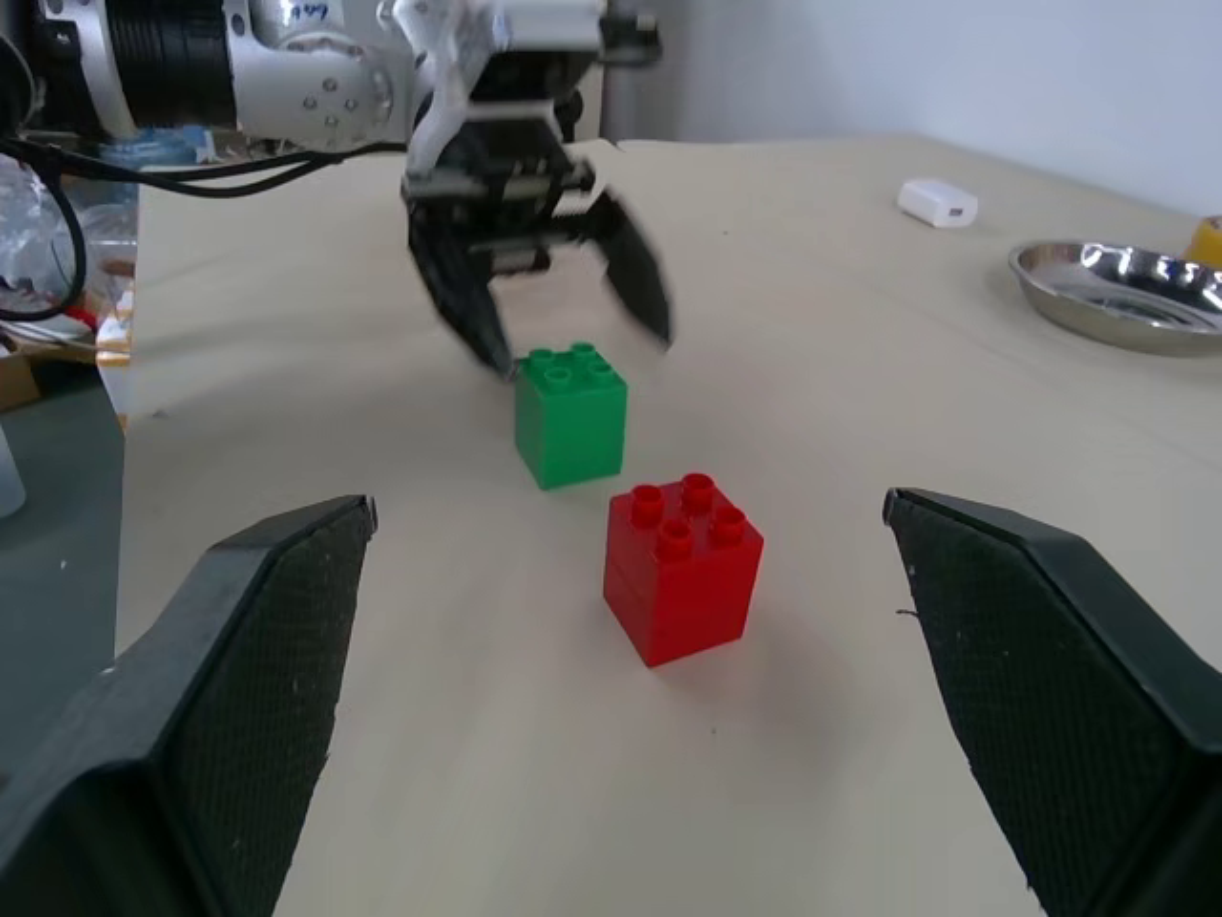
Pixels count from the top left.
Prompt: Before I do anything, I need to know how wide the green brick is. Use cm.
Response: About 4.0 cm, judging by the image.

